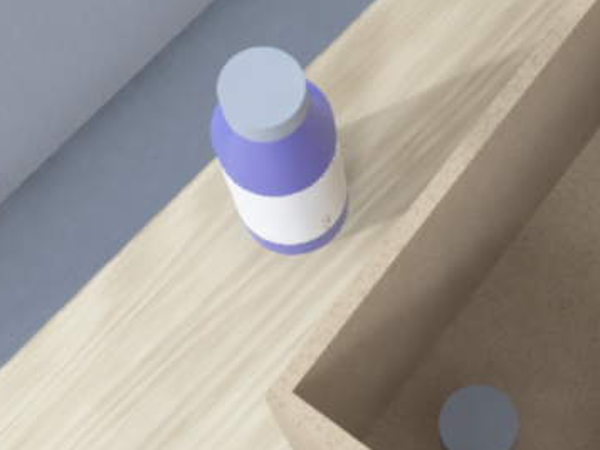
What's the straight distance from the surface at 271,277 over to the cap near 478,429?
4.3 in
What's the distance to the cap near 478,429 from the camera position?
23.1 in
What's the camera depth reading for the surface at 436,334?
24.0 in
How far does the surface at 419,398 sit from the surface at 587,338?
2.8 in
